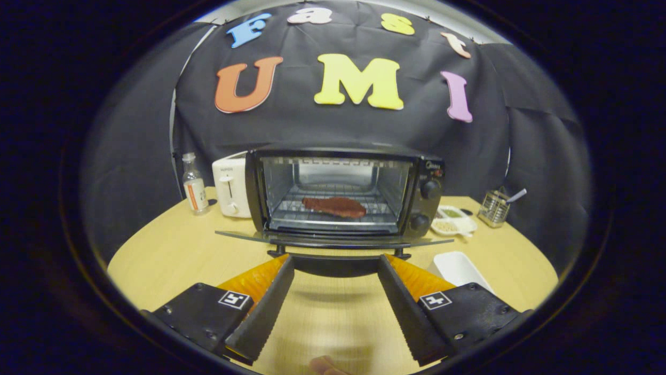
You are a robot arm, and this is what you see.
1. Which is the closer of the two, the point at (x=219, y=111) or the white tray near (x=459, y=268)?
The white tray near (x=459, y=268)
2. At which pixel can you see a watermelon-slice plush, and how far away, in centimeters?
Not in view
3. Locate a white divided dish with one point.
(x=454, y=220)
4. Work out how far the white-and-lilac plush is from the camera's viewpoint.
Not in view
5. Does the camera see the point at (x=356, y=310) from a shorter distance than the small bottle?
Yes
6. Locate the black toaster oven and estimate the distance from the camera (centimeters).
(x=430, y=180), 25.0cm
